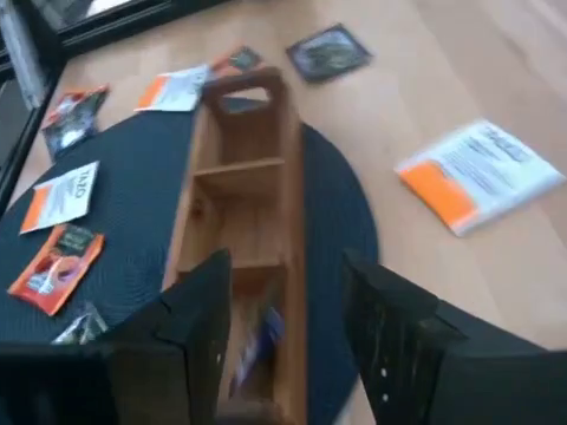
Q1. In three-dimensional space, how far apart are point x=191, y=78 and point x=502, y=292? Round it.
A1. 14 in.

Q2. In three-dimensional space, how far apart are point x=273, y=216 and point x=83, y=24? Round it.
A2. 19 in.

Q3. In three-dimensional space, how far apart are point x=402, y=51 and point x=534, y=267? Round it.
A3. 9 in.

